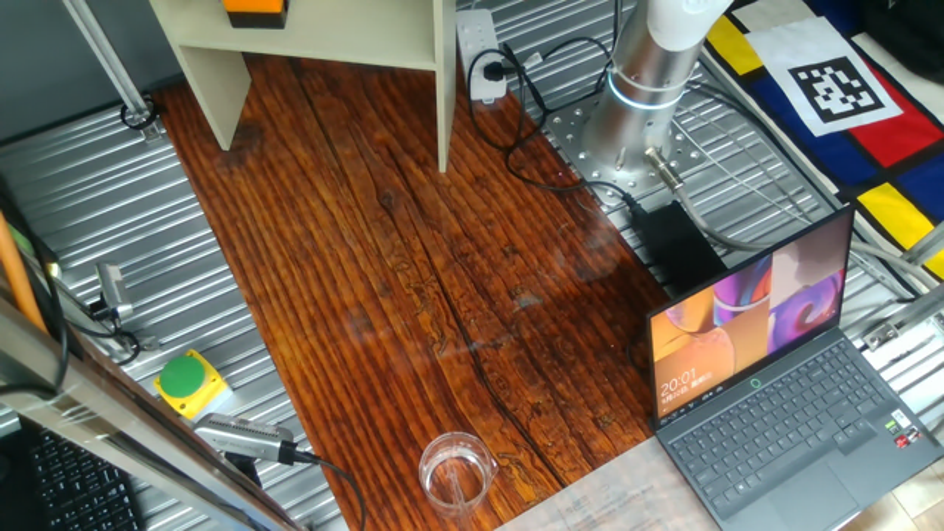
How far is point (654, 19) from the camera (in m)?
0.931
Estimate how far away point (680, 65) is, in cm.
100.6
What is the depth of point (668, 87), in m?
1.045
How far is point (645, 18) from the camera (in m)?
0.950
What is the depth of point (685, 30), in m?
0.938
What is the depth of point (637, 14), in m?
0.969
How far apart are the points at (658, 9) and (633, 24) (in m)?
0.084
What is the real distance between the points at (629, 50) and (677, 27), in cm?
9.7
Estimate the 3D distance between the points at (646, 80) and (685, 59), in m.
0.062
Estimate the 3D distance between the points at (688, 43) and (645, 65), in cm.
6.9
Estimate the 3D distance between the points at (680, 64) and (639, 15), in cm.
9.9
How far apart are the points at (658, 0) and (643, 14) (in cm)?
5.8
